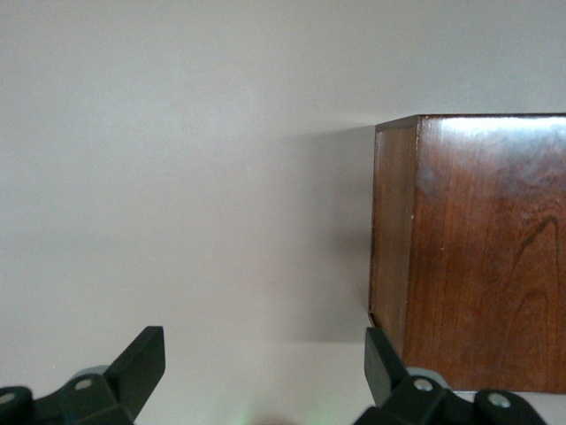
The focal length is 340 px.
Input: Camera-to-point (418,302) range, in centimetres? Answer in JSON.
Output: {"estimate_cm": 41.0}
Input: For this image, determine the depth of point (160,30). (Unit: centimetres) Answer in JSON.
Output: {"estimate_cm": 55.6}
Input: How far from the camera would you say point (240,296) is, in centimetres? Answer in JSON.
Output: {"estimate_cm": 64.3}
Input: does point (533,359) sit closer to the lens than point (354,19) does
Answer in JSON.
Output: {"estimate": true}
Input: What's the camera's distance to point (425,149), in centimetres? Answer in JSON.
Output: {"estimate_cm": 37.4}
